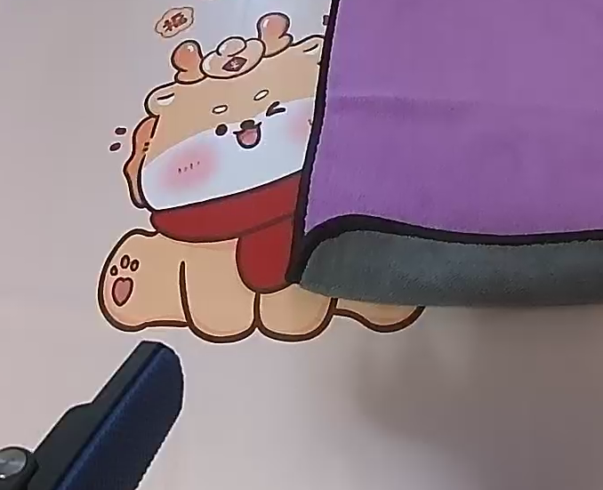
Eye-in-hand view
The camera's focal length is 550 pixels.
Is it more than 0.9 meters from the camera to point (x=470, y=84)?
Answer:
No
Is point (x=580, y=250) in front of point (x=534, y=95), as seen from the camera?
Answer:
Yes
Say the depth of point (x=264, y=0). Give it in m. Roughly is fine.
Answer:
About 0.45 meters
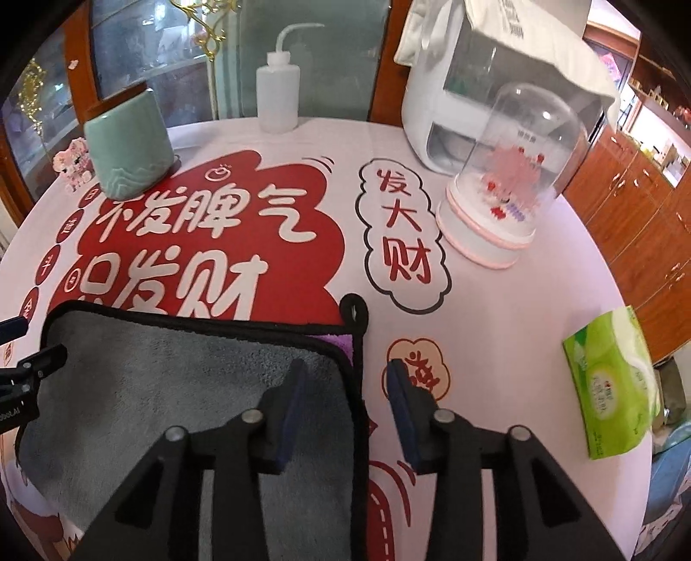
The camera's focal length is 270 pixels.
Is it more than 0.3 meters from the camera to point (x=355, y=378)?
Answer:
No
Is point (x=212, y=272) in front of point (x=200, y=388), as seen from the camera?
Answer:
No
Say the depth of point (x=458, y=441). Give it in m. Roughly is fine.
Answer:
About 0.06 meters
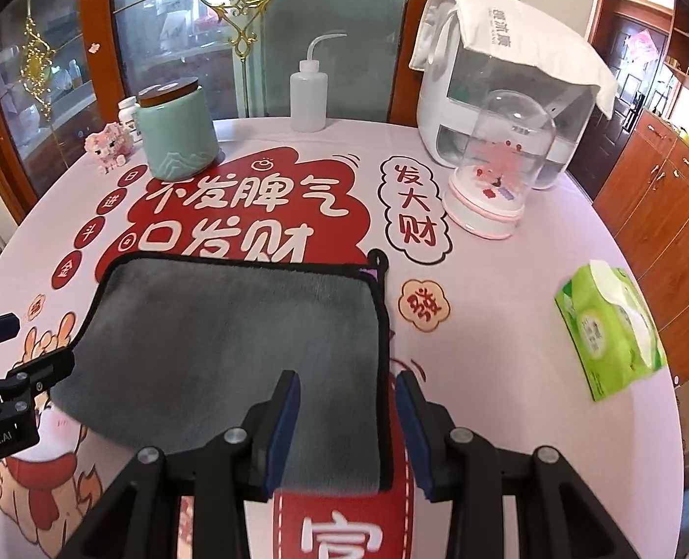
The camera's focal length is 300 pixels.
Is it more than 0.4 meters from the camera to point (x=368, y=335)?
Answer:
No
Is point (x=571, y=473) in front of point (x=260, y=264), as seen from the camera?
Answer:
Yes
Say the depth of point (x=454, y=203). Give it in m. Roughly is fine.
Answer:
About 0.34 meters
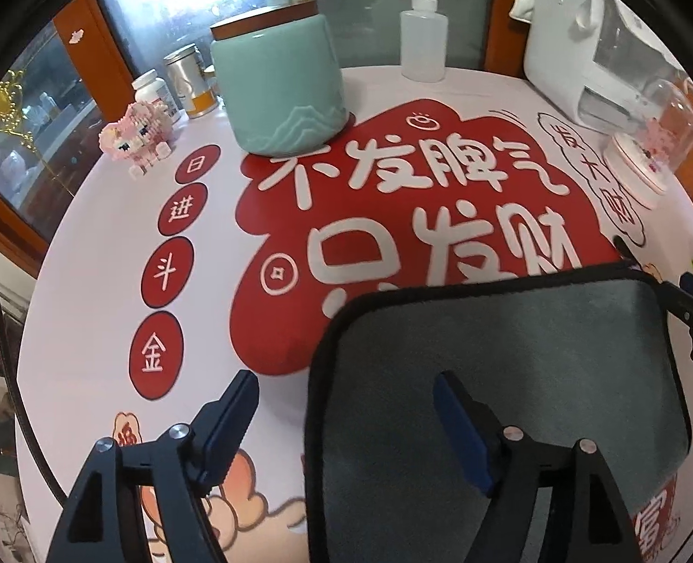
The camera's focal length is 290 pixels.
Is it more than 0.1 meters from the camera to point (x=483, y=171)?
Answer:
Yes
Is point (x=305, y=190) in front of point (x=321, y=334), as seen from the camera?
Answer:
No
Say the depth of point (x=515, y=139). Give it in m. Roughly is fine.
Answer:
About 0.24 meters
